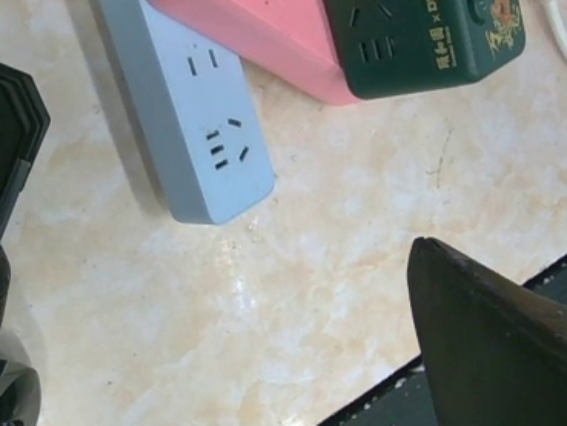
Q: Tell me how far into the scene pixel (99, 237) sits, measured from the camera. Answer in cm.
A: 28.2 cm.
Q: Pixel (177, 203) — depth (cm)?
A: 27.7 cm.
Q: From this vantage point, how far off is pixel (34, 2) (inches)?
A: 10.1 in.
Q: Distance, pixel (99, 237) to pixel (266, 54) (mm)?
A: 106 mm.
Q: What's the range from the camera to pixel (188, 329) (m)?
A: 0.309 m.
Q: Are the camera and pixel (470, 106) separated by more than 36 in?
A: No.
